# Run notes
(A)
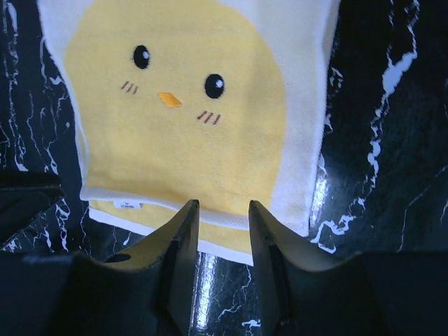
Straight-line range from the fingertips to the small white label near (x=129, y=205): 194 mm.
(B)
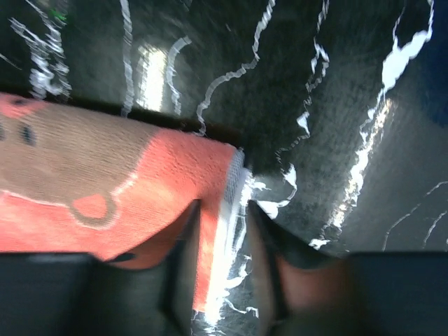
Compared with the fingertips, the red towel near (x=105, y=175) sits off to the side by 69 mm left.
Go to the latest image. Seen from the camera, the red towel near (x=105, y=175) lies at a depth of 158 mm.
